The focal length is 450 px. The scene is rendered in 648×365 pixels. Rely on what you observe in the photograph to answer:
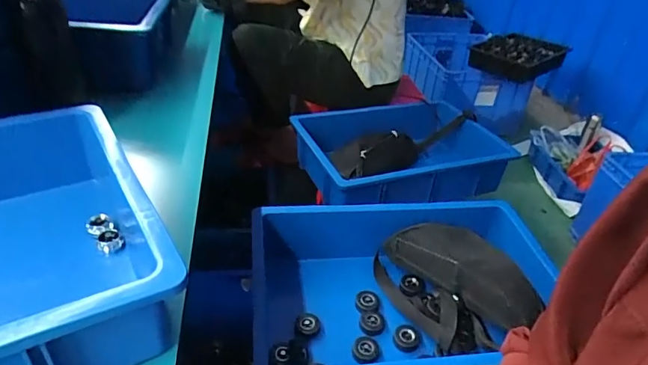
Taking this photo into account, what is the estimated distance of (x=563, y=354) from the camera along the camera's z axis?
0.32 m

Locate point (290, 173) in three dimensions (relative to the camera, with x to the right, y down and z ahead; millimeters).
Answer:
(-102, -29, 1393)

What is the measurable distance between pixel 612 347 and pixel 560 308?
46mm

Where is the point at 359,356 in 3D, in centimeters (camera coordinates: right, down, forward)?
(5.0, 24.5, 63.8)

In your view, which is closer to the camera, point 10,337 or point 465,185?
point 10,337

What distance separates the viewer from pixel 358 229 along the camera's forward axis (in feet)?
2.49

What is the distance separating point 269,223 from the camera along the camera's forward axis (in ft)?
2.37

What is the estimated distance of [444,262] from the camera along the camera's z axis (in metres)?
0.68

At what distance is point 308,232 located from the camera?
75.0 cm

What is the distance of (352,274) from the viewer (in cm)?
81.0

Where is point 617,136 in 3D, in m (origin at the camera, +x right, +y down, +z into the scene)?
(1.159, -0.182, 1.788)

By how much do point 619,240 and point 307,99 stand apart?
3.427 feet

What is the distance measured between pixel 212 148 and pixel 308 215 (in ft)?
2.31

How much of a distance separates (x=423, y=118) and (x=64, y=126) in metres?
0.88

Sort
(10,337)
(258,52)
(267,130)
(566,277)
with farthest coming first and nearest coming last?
1. (267,130)
2. (258,52)
3. (566,277)
4. (10,337)

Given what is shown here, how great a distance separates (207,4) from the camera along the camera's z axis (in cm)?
109.8

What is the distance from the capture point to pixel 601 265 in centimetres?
28.8

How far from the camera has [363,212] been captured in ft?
2.44

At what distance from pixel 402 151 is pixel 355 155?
12.5 centimetres

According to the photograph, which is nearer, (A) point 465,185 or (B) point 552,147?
(A) point 465,185

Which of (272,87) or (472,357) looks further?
(272,87)

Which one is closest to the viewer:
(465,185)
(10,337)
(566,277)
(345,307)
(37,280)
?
(10,337)

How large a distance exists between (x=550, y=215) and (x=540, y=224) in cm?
5.9
